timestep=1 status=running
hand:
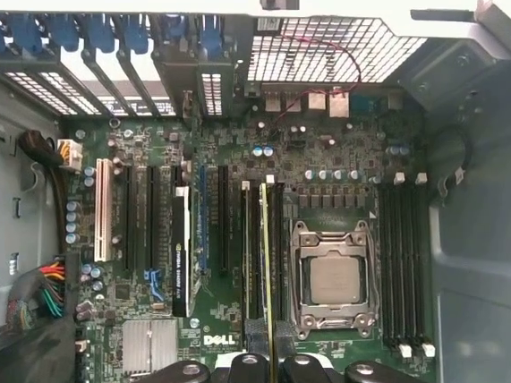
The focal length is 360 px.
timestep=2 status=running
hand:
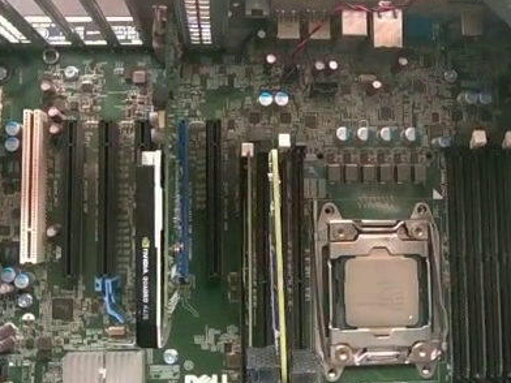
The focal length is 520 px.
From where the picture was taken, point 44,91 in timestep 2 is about 29.2 centimetres away.
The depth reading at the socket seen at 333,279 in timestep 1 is 30.6 centimetres.
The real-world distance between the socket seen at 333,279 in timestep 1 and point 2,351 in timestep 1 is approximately 23.9 centimetres.
